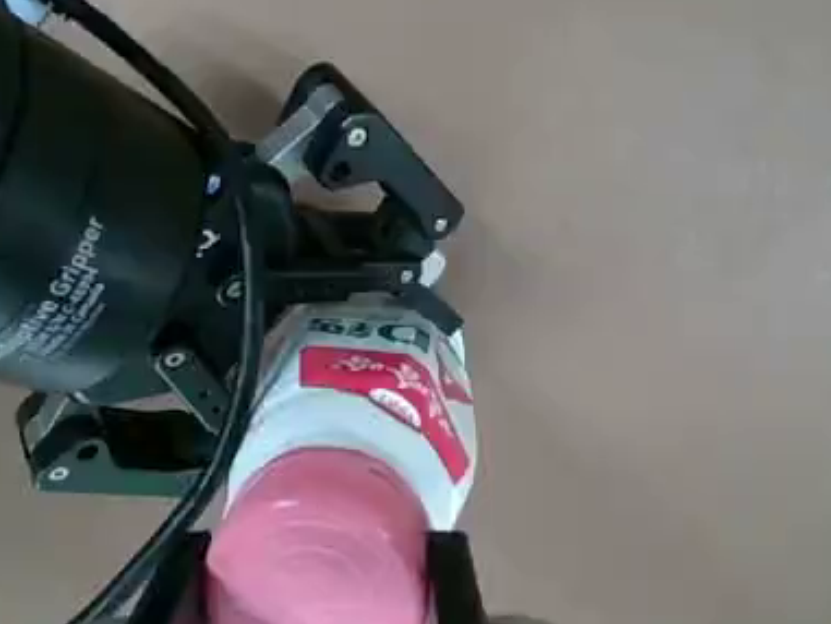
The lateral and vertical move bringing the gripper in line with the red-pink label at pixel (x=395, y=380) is 1 in to the right and 1 in up.
